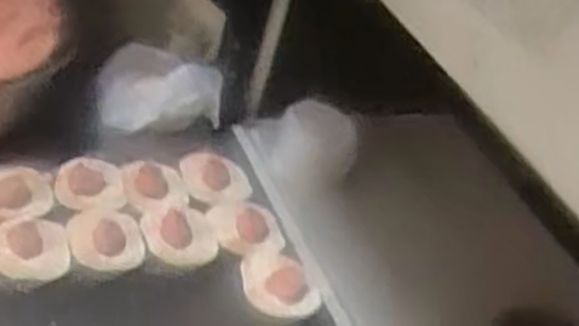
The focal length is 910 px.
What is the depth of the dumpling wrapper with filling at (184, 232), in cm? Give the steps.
Edges: (143, 236), (215, 236)
Physical span ≈ 7.3 cm
Apparent span = 215 − 143 = 72 px
Distance = focal length × physical span / apparent span = 910 × 7.3 / 72 = 92.3 cm
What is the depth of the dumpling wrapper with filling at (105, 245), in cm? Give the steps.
Edges: (67, 240), (143, 240)
Physical span ≈ 7.6 cm
Apparent span = 143 − 67 = 76 px
Distance = focal length × physical span / apparent span = 910 × 7.6 / 76 = 91.0 cm
